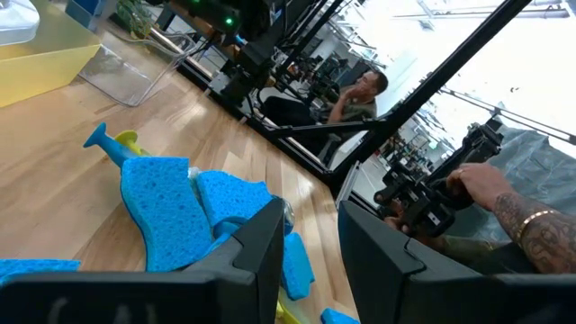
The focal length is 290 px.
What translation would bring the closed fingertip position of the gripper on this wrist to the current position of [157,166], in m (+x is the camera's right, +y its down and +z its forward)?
(-0.135, -0.017, 0.162)

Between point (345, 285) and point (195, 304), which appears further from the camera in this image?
point (345, 285)

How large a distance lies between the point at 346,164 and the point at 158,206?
666mm

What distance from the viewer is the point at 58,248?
20.8 cm

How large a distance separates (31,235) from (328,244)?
1.556 feet

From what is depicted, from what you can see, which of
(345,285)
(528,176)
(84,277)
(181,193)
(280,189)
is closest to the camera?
(84,277)

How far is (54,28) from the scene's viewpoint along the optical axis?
0.39 m

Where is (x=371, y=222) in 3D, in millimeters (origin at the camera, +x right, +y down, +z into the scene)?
(24, 17, 84)

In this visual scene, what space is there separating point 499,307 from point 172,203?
0.27 metres

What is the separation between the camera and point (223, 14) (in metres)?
0.46

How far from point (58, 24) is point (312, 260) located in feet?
1.67

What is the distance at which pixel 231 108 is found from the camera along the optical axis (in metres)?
0.79

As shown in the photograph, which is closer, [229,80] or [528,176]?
[229,80]

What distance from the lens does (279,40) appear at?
632 millimetres

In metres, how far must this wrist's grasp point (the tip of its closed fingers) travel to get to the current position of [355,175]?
0.75

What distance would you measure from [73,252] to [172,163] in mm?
108

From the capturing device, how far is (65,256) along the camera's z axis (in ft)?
0.68

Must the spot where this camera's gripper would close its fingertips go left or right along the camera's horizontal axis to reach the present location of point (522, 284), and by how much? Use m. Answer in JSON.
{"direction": "right", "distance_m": 0.019}

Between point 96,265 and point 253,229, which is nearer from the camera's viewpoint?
point 253,229

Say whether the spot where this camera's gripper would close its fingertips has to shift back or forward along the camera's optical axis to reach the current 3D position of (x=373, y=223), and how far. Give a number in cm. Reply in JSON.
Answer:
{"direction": "back", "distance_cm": 2.5}

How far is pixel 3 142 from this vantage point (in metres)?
0.24

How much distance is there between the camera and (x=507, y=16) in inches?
25.23

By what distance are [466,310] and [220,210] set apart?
0.29 meters

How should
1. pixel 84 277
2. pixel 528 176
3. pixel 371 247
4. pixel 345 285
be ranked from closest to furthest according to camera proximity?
pixel 84 277 → pixel 371 247 → pixel 345 285 → pixel 528 176

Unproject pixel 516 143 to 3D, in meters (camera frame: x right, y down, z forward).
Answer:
(1.595, -0.146, 2.032)

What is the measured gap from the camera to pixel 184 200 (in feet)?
0.93

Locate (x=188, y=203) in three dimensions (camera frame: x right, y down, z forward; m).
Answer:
(-0.099, 0.039, 0.283)
